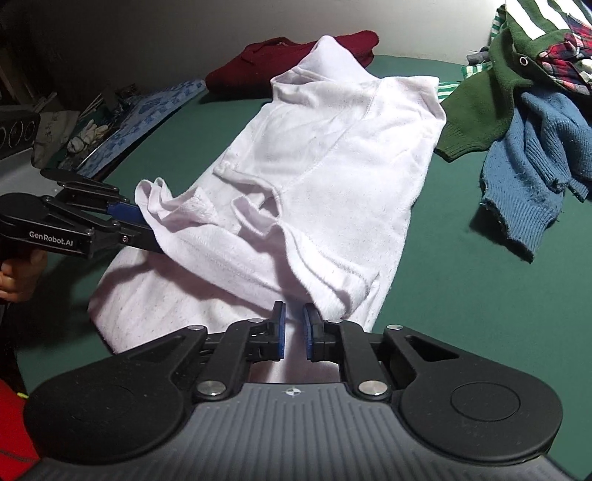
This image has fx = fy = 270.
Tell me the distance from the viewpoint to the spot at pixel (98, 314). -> 19.8 cm.
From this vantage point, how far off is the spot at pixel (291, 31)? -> 49.1 cm.
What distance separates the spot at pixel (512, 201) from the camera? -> 17.7 cm.
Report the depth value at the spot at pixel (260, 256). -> 16.4 cm.
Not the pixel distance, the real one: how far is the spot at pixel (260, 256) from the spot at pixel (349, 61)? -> 33.9 cm.
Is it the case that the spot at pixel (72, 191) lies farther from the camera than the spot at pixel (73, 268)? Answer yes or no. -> No.
